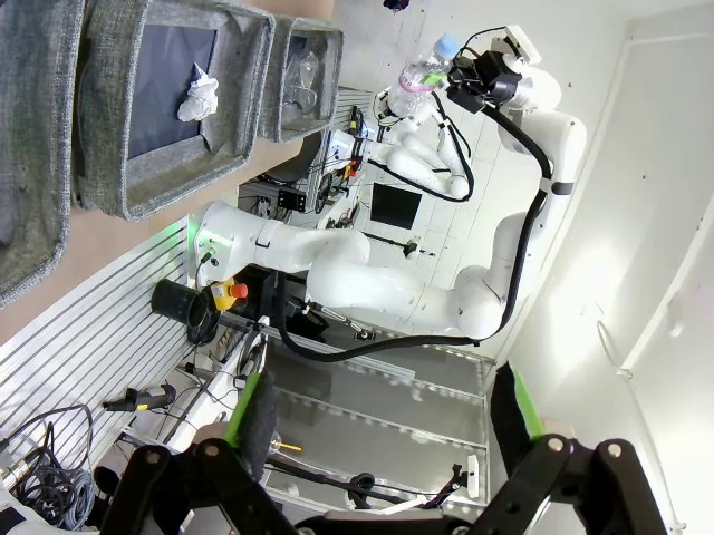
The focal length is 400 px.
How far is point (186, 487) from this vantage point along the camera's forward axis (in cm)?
9.0

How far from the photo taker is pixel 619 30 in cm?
246.0

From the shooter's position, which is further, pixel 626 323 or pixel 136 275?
pixel 626 323

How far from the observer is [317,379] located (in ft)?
11.146

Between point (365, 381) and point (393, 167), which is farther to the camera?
point (365, 381)

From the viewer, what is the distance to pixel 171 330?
35.64 inches

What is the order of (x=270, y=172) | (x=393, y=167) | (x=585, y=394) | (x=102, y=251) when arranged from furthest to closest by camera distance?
(x=585, y=394) → (x=393, y=167) → (x=270, y=172) → (x=102, y=251)

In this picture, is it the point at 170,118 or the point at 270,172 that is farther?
the point at 270,172

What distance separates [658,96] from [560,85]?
3.181 feet

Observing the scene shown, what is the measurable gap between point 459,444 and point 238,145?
3.106 metres

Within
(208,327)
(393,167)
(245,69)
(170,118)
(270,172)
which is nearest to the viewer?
(170,118)

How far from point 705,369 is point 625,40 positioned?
9.142ft

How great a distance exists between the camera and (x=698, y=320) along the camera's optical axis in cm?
139.9

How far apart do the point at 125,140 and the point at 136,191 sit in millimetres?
136

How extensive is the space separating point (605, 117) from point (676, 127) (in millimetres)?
1138

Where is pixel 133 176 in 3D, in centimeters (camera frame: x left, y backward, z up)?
(26.5, -40.9, 11.3)

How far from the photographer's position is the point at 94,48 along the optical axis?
9.68 inches

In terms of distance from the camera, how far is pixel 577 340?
2638 mm

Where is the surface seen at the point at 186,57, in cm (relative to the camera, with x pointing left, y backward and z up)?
(21.8, -42.1, 27.0)

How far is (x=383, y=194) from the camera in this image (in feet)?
9.551

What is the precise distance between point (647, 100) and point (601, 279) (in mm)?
1356

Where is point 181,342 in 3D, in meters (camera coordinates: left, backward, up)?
(0.470, -0.975, -0.179)

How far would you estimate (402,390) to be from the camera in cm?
351.9
